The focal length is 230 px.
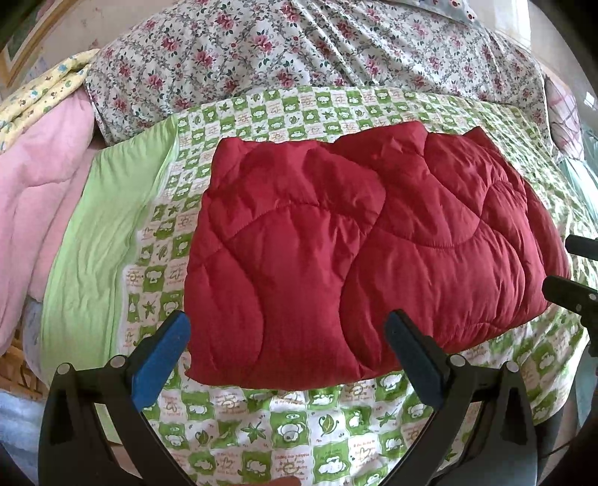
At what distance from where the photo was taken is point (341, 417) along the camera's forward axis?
0.19 meters

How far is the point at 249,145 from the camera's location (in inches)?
11.09

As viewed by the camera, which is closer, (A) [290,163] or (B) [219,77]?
(A) [290,163]

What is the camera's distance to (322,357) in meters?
0.16

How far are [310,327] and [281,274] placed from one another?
1.90 inches

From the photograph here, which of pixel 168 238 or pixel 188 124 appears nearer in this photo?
pixel 168 238

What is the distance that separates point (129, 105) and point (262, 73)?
38.0cm

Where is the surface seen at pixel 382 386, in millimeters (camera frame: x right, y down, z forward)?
(105, 159, 206)

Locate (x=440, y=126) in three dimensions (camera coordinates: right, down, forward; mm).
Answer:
(357, -276, 401)

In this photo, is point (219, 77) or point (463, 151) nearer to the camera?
point (463, 151)

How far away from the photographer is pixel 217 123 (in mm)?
498

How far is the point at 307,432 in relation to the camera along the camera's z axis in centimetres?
17.3

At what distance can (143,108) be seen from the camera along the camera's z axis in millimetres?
459

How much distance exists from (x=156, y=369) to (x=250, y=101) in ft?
1.85

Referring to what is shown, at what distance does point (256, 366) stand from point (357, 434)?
0.15 metres

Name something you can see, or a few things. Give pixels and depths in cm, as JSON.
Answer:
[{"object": "puffy red quilted garment", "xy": [366, 258], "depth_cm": 18.1}, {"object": "floral sheet", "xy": [299, 49], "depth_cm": 39.0}, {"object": "green-and-white checked cotton bedspread", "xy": [292, 430], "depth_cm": 17.5}]

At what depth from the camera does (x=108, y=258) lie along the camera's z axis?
13.67 inches

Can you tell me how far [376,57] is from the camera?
409mm
